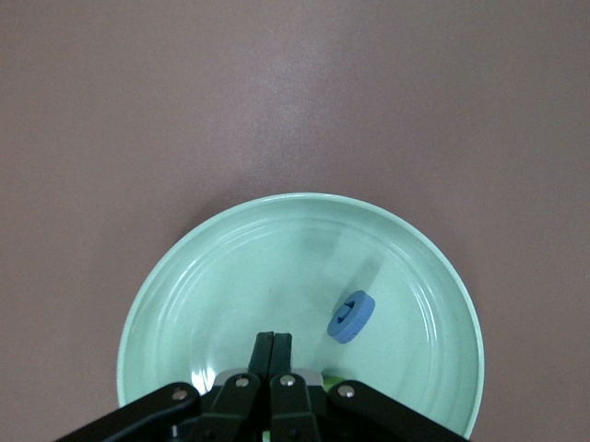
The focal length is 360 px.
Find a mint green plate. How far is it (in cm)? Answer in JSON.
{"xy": [230, 268], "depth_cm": 20.6}
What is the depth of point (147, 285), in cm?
18.1
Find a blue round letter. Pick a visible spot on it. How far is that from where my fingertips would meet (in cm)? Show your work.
Where the fingertips would meet: pixel (273, 352), depth ≈ 16.4 cm
Blue round letter: pixel (350, 317), depth ≈ 19.4 cm
Ahead = object depth - fingertip depth = 19.4 - 16.4 = 3.0 cm
Right of the fingertips ≈ 4.0 cm
Down from the fingertips ≈ -0.8 cm
Distance = sqrt(ahead^2 + right^2 + down^2) = sqrt(3.0^2 + 4.0^2 + (-0.8)^2) = 5.1 cm
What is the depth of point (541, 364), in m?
0.225
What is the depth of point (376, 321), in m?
0.215
